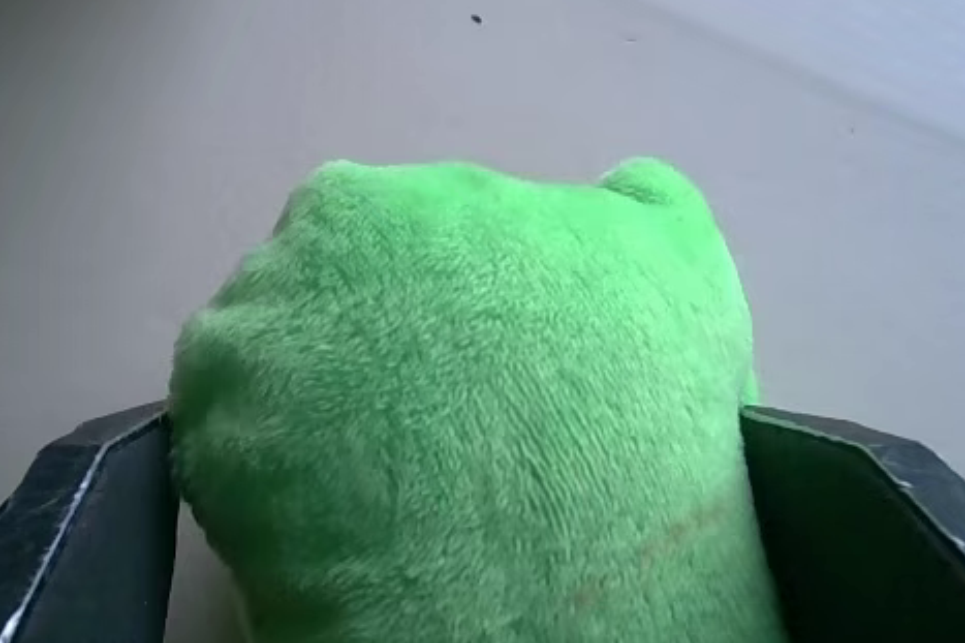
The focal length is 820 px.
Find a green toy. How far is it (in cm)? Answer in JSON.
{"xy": [468, 484], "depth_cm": 7.6}
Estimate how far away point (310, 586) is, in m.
0.08
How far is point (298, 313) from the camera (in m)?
0.08
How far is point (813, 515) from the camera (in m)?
0.08
